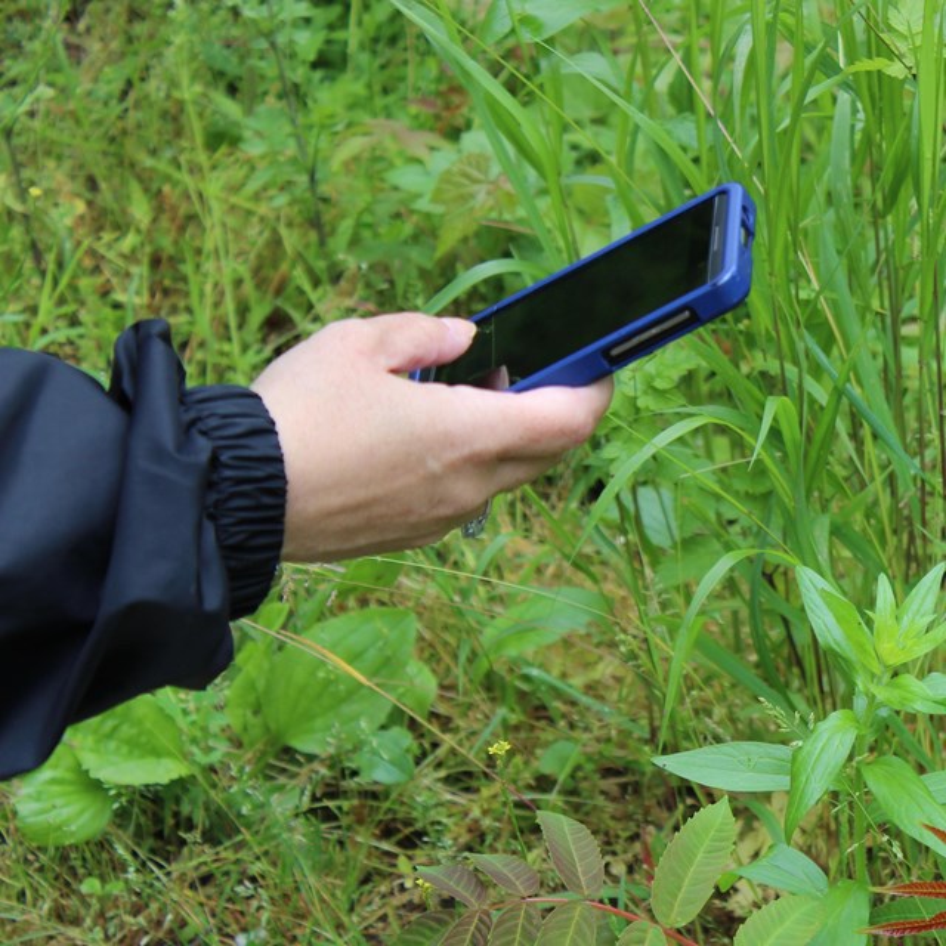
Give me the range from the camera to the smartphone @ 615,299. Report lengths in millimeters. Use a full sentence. Seen from the camera, the smartphone @ 615,299 lies at a depth of 878 mm.
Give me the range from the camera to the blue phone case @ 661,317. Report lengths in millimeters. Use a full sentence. Seen from the camera, the blue phone case @ 661,317 lies at a depth of 826 mm.
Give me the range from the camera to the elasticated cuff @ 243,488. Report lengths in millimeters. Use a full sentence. Seen from the camera, the elasticated cuff @ 243,488 lies at a depth of 813 mm.
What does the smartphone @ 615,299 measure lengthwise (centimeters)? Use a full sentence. Along its longest axis, the smartphone @ 615,299 measures 14.5 cm.
